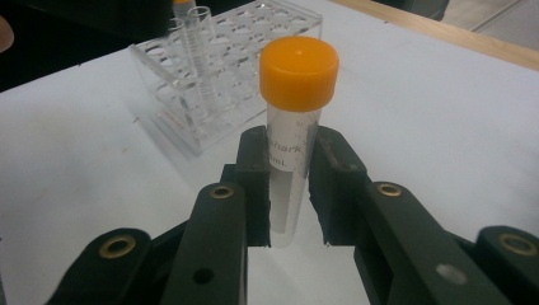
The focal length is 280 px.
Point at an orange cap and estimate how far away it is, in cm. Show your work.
Pixel: (298, 57)
Edges: (259, 74), (336, 74)
Span in pixels = 336 - 259 = 77 px
True span: about 1.8 cm
Distance from the camera = focal length * true span / span in pixels = 280 * 1.8 / 77 = 6.5 cm
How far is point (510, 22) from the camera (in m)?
1.856
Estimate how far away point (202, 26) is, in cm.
20.0
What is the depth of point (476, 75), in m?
0.304
